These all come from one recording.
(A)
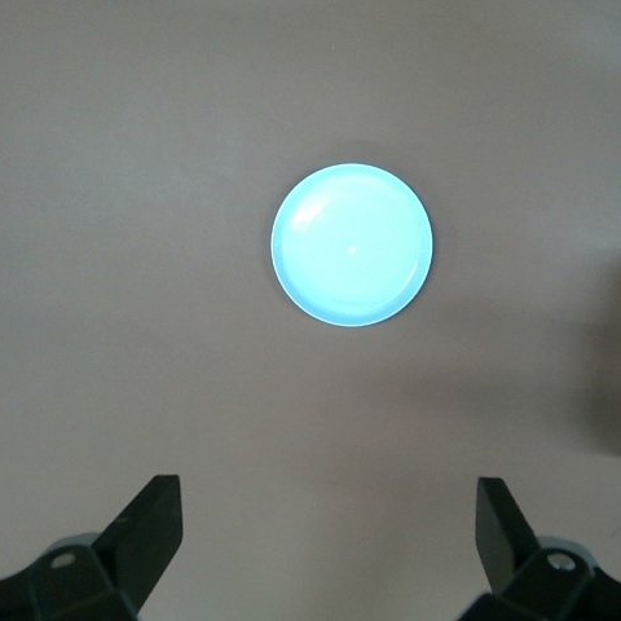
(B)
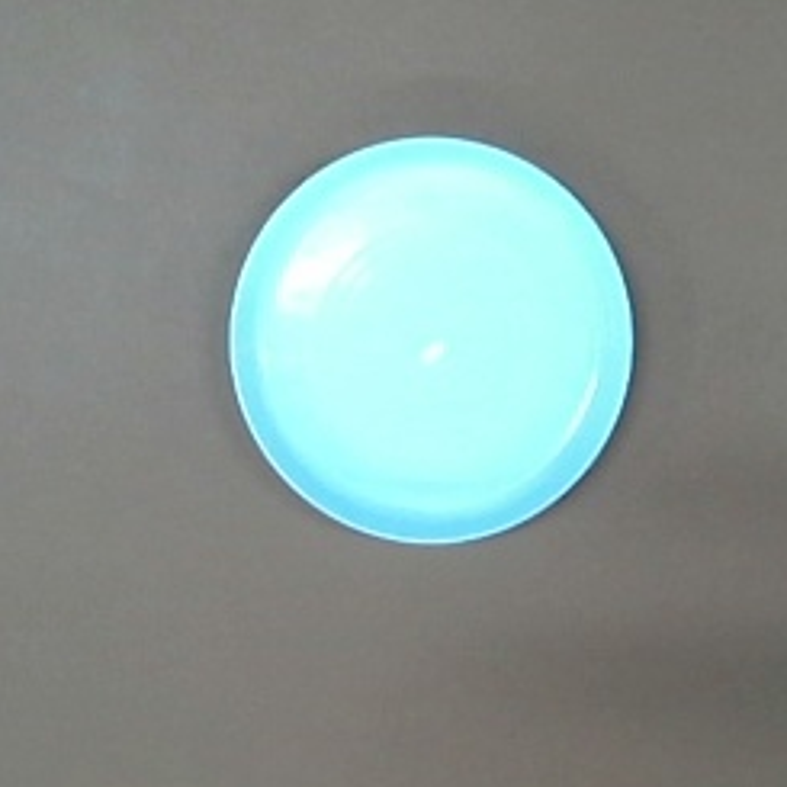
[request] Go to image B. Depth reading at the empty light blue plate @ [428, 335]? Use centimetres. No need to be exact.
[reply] 59 cm from the camera.
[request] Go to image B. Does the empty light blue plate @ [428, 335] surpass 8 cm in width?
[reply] Yes.
